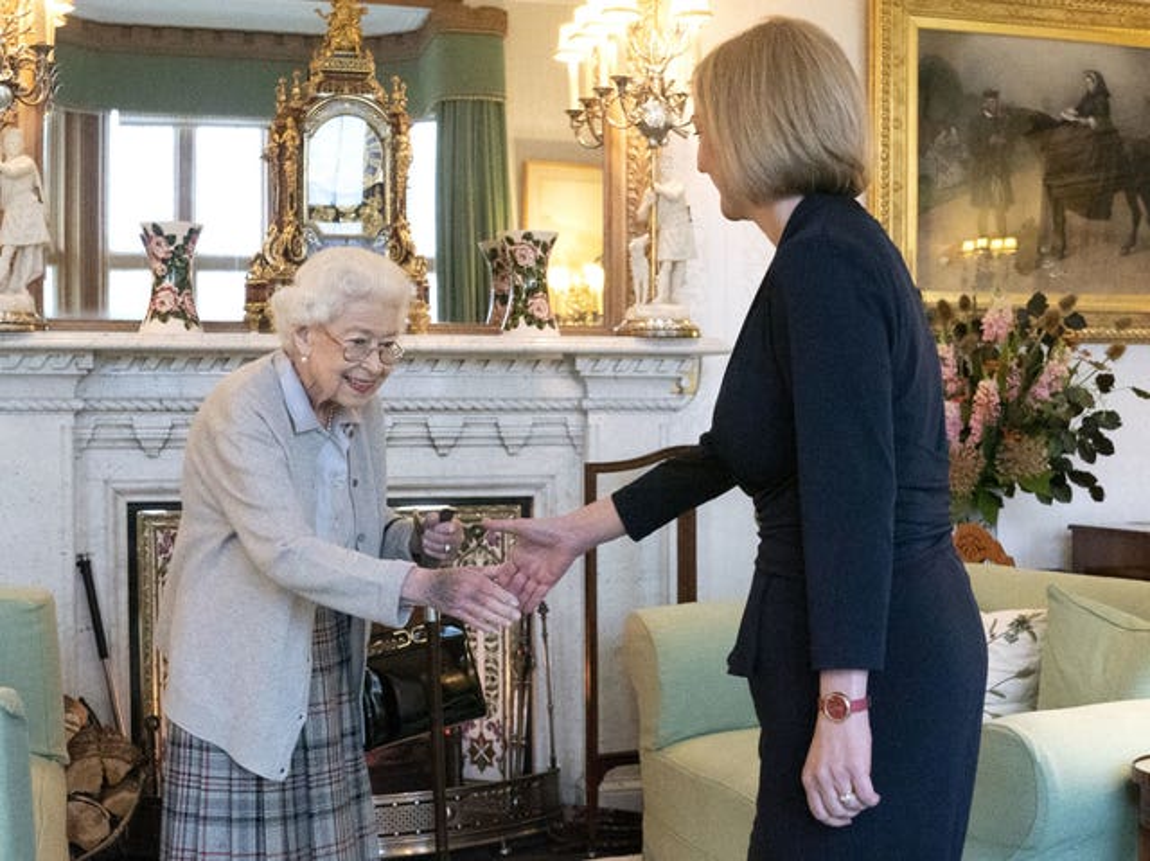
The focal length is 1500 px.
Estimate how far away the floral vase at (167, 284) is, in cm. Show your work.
Opposite edges: (171, 221), (171, 332)
Real size ≈ 30.4 cm
Size in pixels = 332 - 221 = 111 px
Depth = focal length × real size / size in pixels = 1500 × 30.4 / 111 = 410.8 cm
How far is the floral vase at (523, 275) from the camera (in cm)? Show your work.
Opposite edges: (519, 229), (519, 330)
Real size ≈ 29.4 cm
Size in pixels = 330 - 229 = 101 px
Depth = focal length × real size / size in pixels = 1500 × 29.4 / 101 = 436.6 cm
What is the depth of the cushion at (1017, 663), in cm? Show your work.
Opposite edges: (1013, 609), (1015, 714)
Real size ≈ 22.7 cm
Size in pixels = √((1015 - 1013)² + (714 - 609)²) = 105 px
Depth = focal length × real size / size in pixels = 1500 × 22.7 / 105 = 324.3 cm
